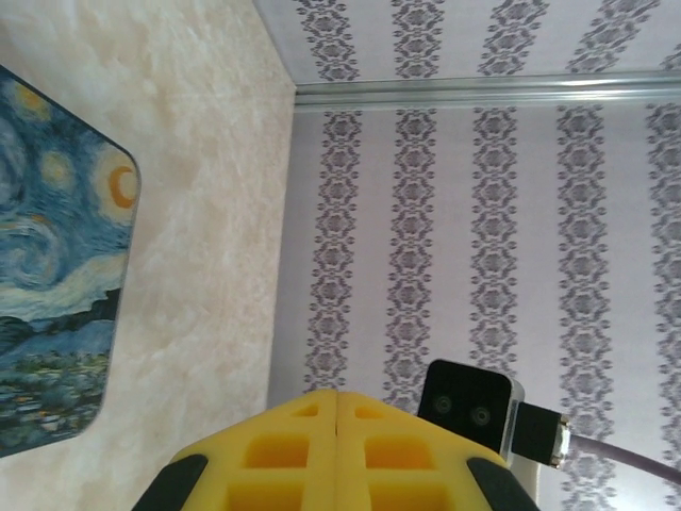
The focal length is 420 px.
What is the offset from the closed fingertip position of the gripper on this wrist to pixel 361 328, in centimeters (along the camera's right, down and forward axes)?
(4.6, 8.2, 61.2)

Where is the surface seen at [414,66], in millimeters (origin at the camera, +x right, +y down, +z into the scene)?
(136, -323, 699)

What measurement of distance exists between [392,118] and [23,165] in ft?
2.269

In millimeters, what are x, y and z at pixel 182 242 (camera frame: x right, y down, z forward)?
(-140, -16, 387)

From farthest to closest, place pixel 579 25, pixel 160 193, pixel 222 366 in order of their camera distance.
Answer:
pixel 579 25, pixel 222 366, pixel 160 193

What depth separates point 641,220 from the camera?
653mm

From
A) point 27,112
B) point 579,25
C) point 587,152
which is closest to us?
point 27,112

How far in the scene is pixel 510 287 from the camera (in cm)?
67.3

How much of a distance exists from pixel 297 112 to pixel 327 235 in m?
0.250

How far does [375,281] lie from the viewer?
716mm

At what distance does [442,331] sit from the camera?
2.234ft

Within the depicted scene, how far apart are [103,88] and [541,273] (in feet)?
2.095

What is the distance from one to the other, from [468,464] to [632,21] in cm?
73.0

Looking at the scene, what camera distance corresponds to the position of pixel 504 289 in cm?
67.4

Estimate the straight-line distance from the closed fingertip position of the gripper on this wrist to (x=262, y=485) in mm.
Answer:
37

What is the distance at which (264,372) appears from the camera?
0.619 metres

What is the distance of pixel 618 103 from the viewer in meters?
0.690

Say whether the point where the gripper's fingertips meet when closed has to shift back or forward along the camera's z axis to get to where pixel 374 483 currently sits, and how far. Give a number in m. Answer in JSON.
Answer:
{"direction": "back", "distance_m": 0.036}

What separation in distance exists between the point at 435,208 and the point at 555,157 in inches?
8.47

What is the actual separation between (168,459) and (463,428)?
0.301 metres

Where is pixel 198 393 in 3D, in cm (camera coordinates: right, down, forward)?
(-13.8, 13.7, 42.6)

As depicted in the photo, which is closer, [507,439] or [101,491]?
[507,439]

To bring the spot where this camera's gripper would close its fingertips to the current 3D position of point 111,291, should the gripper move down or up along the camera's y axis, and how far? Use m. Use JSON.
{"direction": "up", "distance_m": 0.020}

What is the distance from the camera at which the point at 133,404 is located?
0.326m

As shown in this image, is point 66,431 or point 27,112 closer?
point 27,112

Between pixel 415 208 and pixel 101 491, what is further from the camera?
pixel 415 208

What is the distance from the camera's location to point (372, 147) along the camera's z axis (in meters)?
0.760
